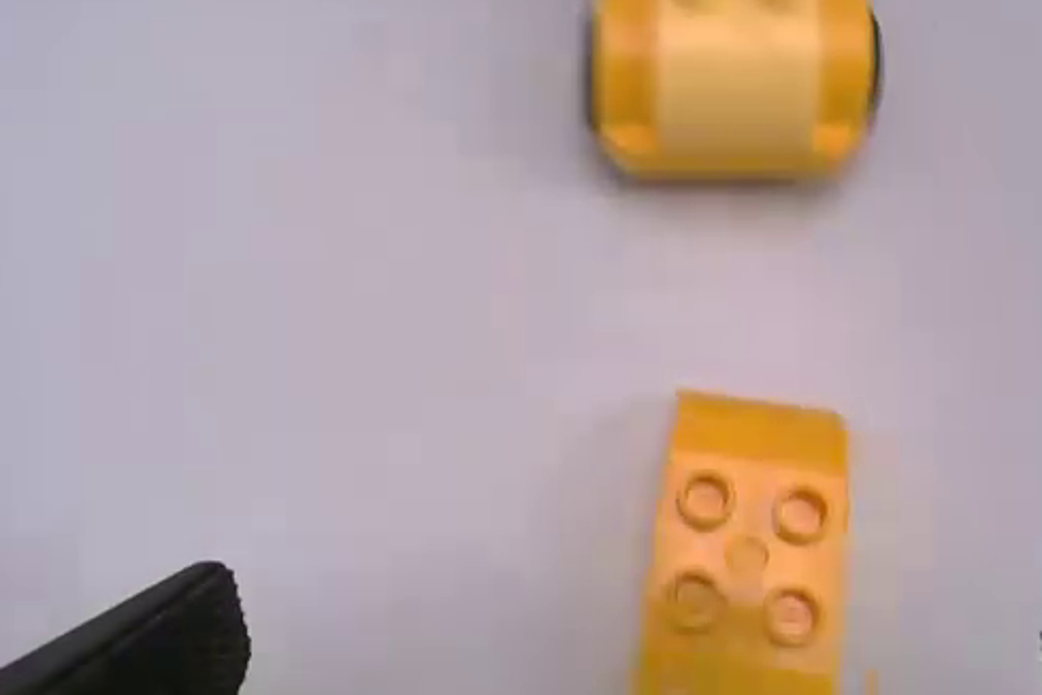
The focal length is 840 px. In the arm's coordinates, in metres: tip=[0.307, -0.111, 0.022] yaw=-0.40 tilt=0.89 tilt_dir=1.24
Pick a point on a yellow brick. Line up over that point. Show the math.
Yellow brick: at (740, 585)
Spot straight below the gripper: (670, 625)
Gap right in the picture ~ 0.011 m
Gap up in the picture ~ 0.006 m
Picture right, in the arm's axes = (cos(yaw), sin(yaw)) = (cos(-0.40), sin(-0.40)) = (0.921, -0.389)
Picture up, in the arm's axes = (-sin(yaw), cos(yaw)) = (0.389, 0.921)
Move = gap right * picture right + gap up * picture up = 0.011 * (0.921, -0.389) + 0.006 * (0.389, 0.921) = (0.012, 0.001) m
New position = tip + move = (0.307, -0.111) + (0.012, 0.001) = (0.319, -0.110) m
Distance to move = sqrt(0.012**2 + 0.001**2) = 0.012 m
Already lined up (within 0.02 m)? 0.012 < 0.02, so yes
